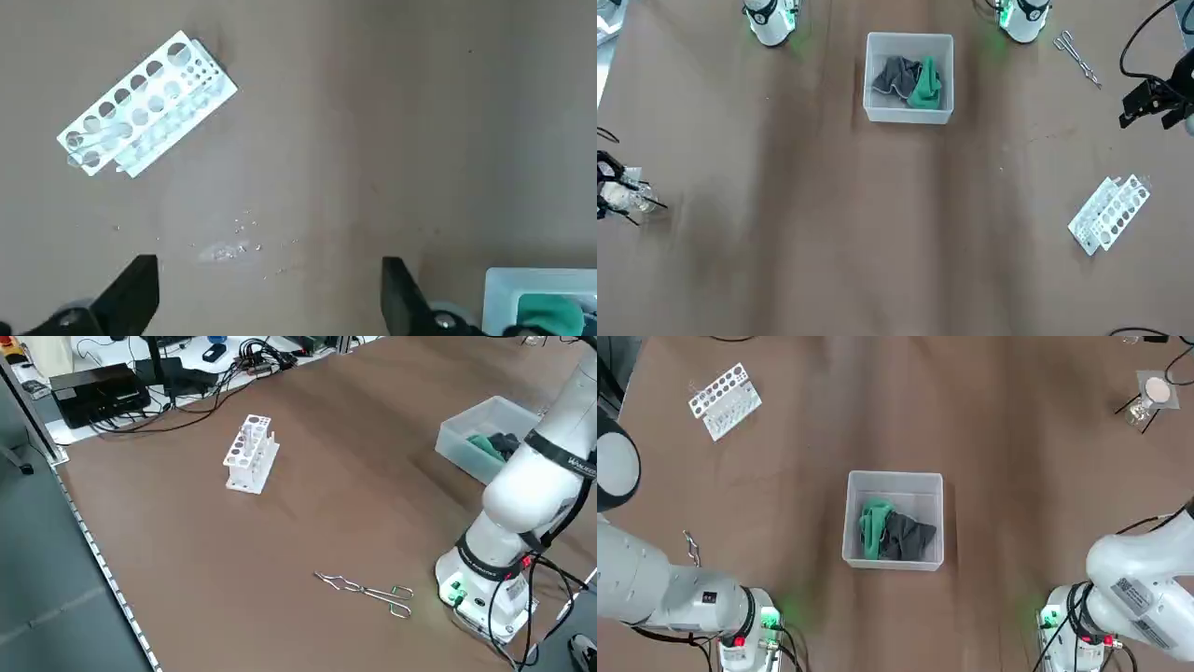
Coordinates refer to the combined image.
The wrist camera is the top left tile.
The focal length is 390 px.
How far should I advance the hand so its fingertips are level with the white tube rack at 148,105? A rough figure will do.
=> about 35 cm
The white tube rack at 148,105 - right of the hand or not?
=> nope
